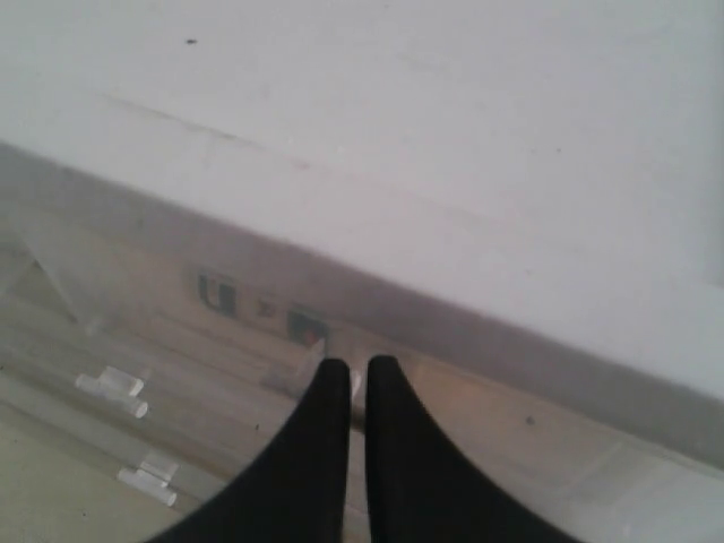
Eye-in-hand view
Need the farther of the spot at pixel (447, 479) and the spot at pixel (216, 490) from the camera. The spot at pixel (216, 490) is more distant.
If I'm looking through this camera, how far away is the spot at pixel (194, 493)? [cm] 28.1 centimetres, roughly.
What's the distance from my viewpoint to the spot at pixel (429, 482)? [cm] Roughly 7.2 centimetres from the viewpoint.
What's the camera depth reading for the spot at pixel (72, 467)? [cm] Estimated at 29.0 centimetres.
Distance between the spot at pixel (72, 467) and the spot at pixel (429, 482) please
[cm] ~28.1 centimetres
Please compute the straight-line distance between the spot at pixel (59, 438) and the spot at pixel (113, 441). [cm] Roughly 3.0 centimetres.
Estimate the distance between the camera and the spot at pixel (113, 441). [cm] The spot at pixel (113, 441) sits about 29.6 centimetres away.
Checking: how far is the spot at pixel (59, 438) from my camera right now? [cm] 29.9 centimetres.
